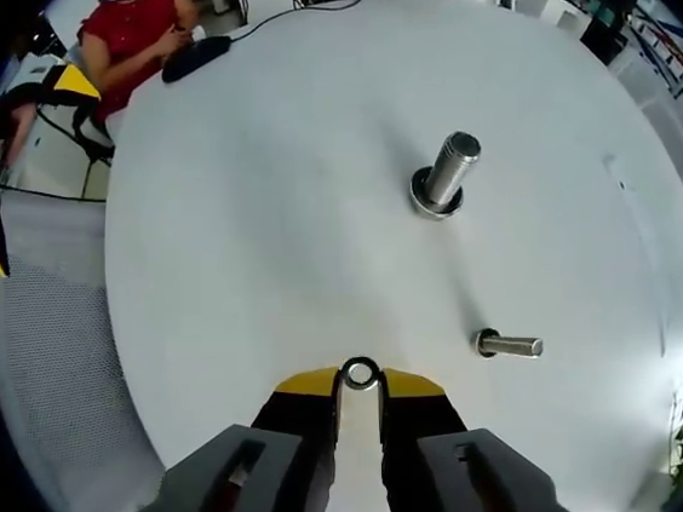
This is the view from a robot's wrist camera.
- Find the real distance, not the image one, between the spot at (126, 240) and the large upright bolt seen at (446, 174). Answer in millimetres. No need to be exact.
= 273
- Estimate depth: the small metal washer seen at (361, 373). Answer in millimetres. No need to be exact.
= 128
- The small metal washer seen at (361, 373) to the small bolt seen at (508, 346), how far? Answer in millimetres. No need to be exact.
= 82
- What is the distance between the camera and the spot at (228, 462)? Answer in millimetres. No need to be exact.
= 43
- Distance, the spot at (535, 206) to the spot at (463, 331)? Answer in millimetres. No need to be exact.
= 123
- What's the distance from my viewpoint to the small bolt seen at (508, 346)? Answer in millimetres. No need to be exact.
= 111
